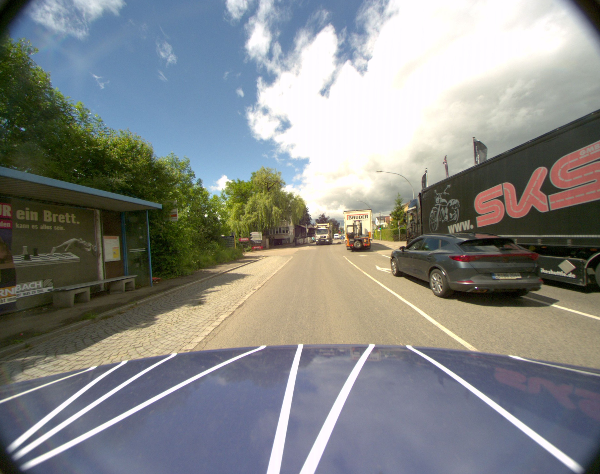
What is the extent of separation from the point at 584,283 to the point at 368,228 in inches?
577

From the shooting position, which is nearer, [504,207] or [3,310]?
[3,310]

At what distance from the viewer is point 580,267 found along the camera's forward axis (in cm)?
489

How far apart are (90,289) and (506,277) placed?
953cm

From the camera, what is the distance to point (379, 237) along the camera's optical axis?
44442 millimetres

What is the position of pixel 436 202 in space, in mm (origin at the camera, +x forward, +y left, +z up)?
(10468, -6738, 1816)

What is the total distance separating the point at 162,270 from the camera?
8598mm

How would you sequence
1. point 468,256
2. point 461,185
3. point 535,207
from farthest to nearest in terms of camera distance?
point 461,185 > point 535,207 > point 468,256

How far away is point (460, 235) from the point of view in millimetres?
8938

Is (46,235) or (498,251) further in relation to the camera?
(46,235)

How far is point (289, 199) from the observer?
3658cm

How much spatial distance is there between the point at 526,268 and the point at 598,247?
104 inches

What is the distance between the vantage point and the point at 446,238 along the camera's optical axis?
9804 millimetres

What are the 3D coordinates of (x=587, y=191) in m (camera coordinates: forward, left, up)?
(4.65, -6.32, 1.06)

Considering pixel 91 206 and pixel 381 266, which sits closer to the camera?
pixel 91 206

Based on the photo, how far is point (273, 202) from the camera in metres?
35.4

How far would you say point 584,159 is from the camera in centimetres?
471

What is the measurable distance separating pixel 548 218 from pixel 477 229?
2566 millimetres

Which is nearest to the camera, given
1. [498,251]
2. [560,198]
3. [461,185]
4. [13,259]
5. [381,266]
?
[498,251]

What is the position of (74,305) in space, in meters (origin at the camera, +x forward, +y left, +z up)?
(5.44, 5.85, -1.71)

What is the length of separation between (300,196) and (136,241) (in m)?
32.7

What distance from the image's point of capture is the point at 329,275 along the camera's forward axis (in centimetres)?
890

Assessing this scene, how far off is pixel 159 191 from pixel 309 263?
8563 mm
